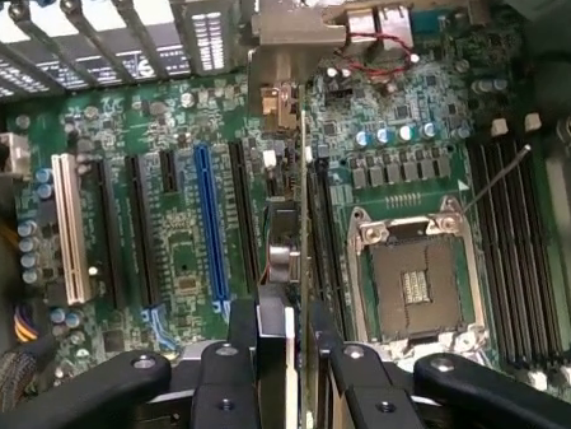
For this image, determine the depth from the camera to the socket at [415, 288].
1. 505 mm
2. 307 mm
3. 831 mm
2. 307 mm
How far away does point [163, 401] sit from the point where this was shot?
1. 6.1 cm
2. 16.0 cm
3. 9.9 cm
3. 9.9 cm
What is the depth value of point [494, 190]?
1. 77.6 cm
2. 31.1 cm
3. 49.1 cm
2. 31.1 cm
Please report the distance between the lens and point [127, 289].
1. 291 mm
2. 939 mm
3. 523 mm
1. 291 mm
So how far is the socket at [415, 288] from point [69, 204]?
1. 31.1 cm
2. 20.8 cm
2. 20.8 cm
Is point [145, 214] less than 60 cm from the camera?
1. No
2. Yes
2. Yes
